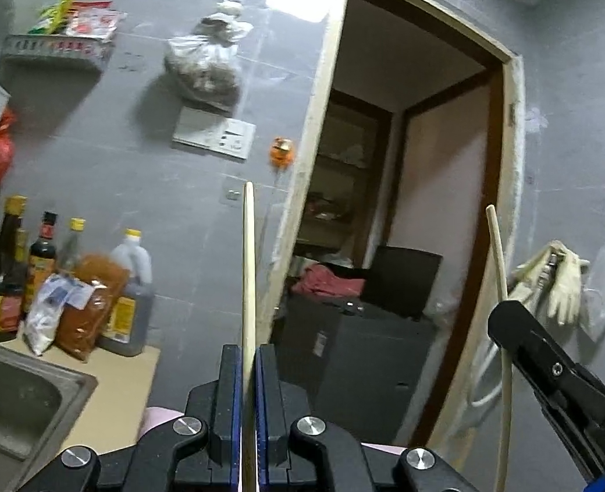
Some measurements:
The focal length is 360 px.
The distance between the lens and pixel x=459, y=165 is 154.0 cm.
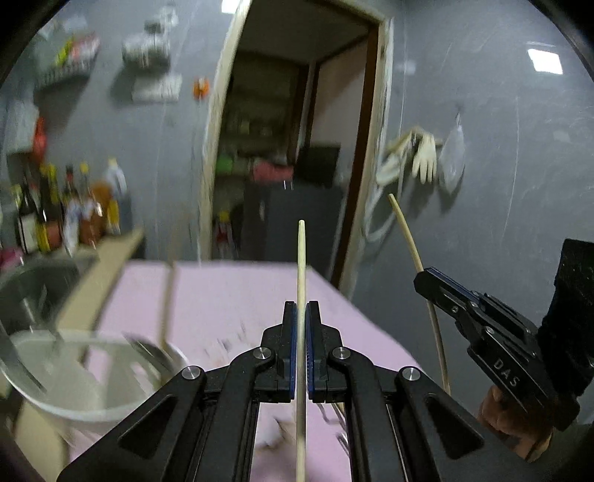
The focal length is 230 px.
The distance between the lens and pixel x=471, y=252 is 65.3 cm.
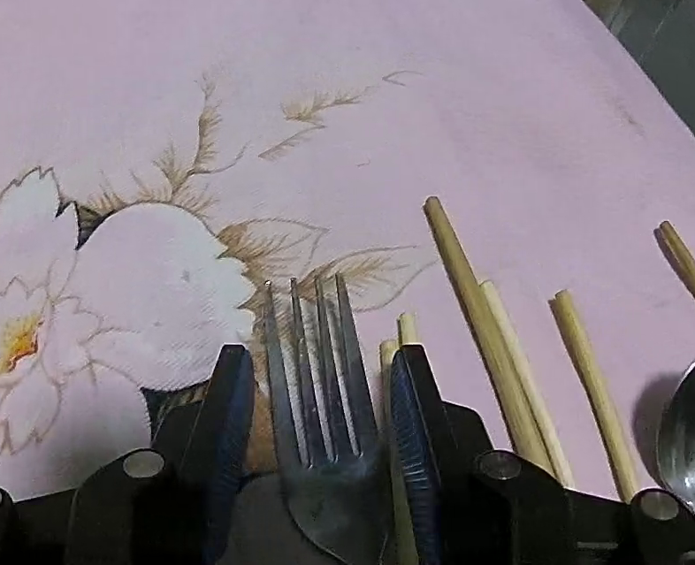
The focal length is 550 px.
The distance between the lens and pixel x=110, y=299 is 12.3 cm.
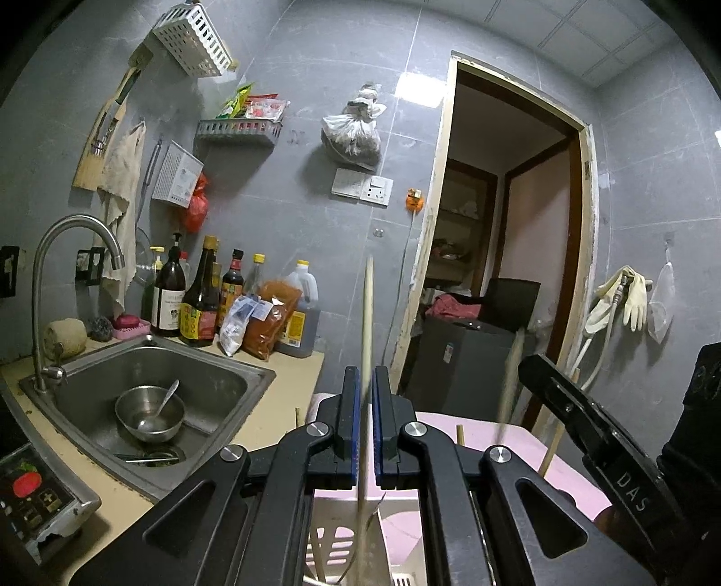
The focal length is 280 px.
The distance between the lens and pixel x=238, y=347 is 60.7 cm.
